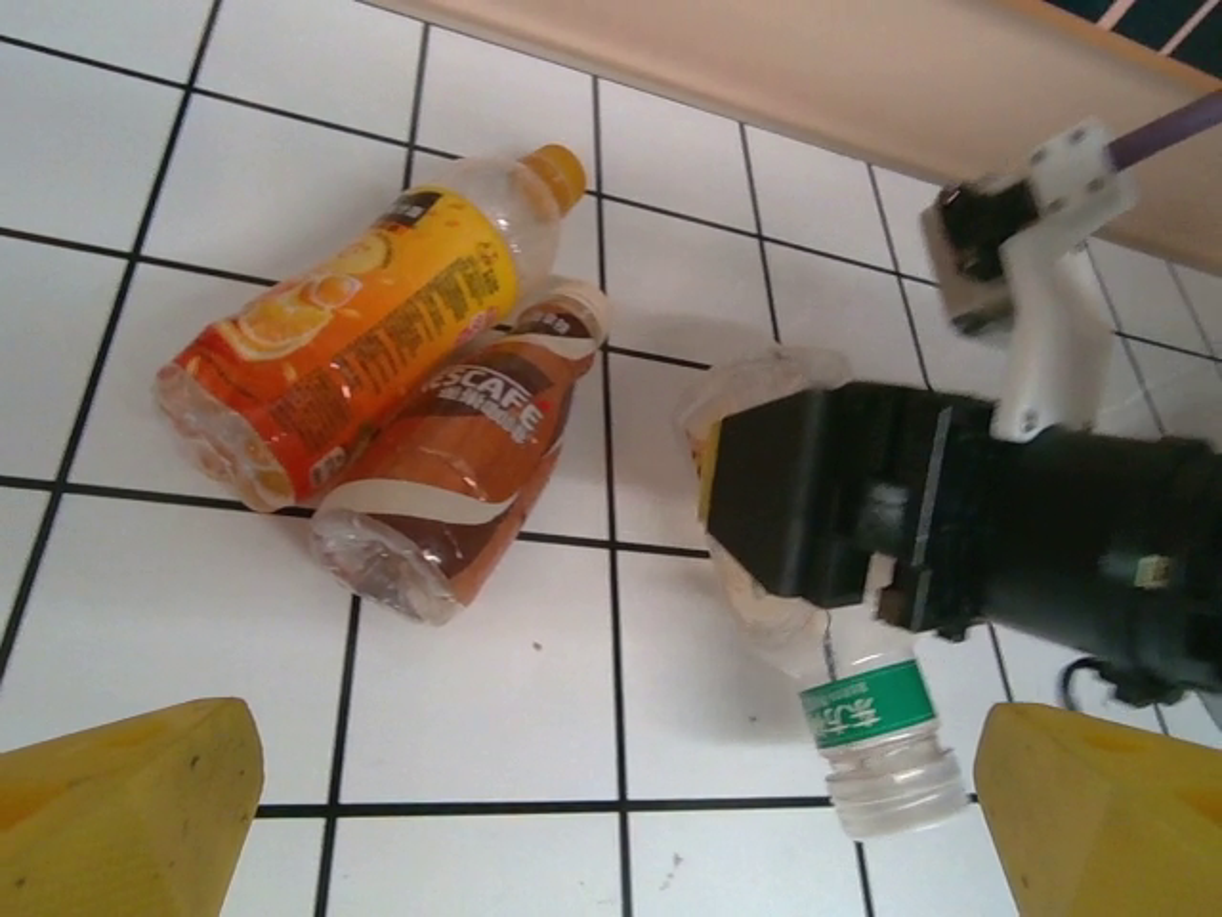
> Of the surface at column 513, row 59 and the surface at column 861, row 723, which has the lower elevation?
surface at column 513, row 59
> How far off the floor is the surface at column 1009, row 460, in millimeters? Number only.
154
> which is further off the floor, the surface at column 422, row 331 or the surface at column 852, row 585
surface at column 852, row 585
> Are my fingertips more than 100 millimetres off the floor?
Yep
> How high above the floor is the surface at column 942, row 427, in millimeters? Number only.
157
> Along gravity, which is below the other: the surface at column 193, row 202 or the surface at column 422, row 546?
surface at column 193, row 202
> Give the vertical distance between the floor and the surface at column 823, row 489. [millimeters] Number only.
125
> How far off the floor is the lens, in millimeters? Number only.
276
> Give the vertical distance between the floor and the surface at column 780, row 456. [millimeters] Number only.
121
